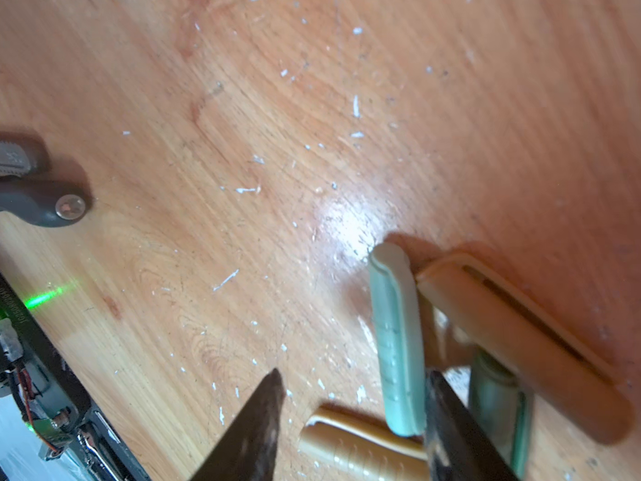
A crop window starts centred on the image; to move it farther from the glossy dark green cap at (499, 403), should it slide right or left? left
If the items were numbered upward starting from the bottom of the picture, which of the pale green cap at (394, 342) or the ribbed tan cap at (362, 456) gets the larger number? the pale green cap
Going left to right through the image, is the glossy dark green cap at (499, 403) the first of the ribbed tan cap at (362, 456) and the glossy dark green cap at (499, 403) you would count? no
In a Cartesian frame with y pointing up over the image, would subtracting the y of the pale green cap at (394, 342) from the y of the ribbed tan cap at (362, 456) give a negative or positive number? negative
